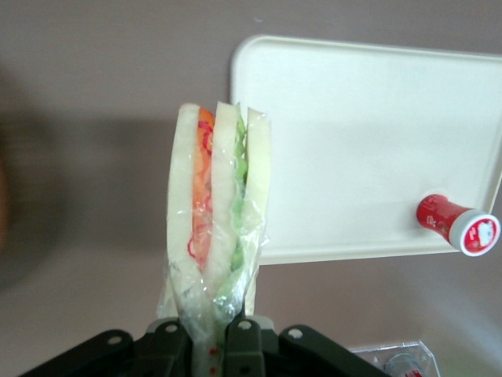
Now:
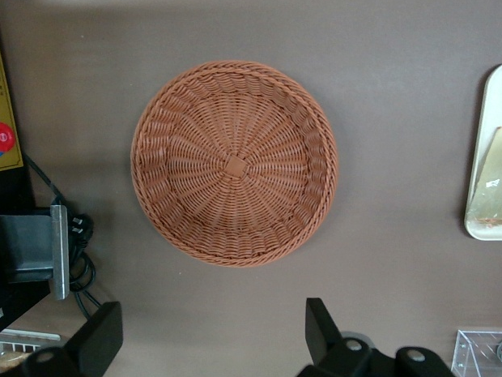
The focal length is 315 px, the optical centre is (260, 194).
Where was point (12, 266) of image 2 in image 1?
out of view
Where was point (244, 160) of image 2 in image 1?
out of view
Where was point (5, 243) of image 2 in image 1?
out of view
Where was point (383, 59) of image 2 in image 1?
[86, 20]
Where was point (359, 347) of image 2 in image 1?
on the gripper
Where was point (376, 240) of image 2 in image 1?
[123, 270]
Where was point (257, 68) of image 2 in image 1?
out of view
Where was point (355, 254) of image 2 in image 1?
[96, 289]
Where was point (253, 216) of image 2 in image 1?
out of view
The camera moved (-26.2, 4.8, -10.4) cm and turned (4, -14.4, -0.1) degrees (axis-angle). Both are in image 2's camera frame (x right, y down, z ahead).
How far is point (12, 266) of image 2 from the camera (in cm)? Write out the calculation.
Match in image 1: out of view, so can't triangulate
Depth ≈ 48.8 cm
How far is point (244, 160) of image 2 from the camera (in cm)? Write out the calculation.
Match in image 1: out of view, so can't triangulate
Depth ≈ 47.5 cm
